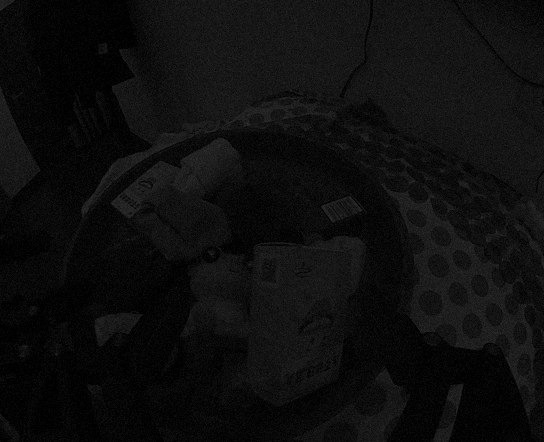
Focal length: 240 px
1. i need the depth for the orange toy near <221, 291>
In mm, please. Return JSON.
{"result_mm": 152}
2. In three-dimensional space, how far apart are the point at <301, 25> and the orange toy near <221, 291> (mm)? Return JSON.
{"result_mm": 448}
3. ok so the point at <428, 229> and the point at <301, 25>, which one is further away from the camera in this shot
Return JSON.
{"result": "point at <301, 25>"}
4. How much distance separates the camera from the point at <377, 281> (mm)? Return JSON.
{"result_mm": 180}
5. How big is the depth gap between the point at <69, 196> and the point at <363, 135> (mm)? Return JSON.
{"result_mm": 1064}
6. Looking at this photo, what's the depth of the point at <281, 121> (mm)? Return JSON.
{"result_mm": 334}
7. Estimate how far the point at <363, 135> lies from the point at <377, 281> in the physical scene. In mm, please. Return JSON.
{"result_mm": 234}
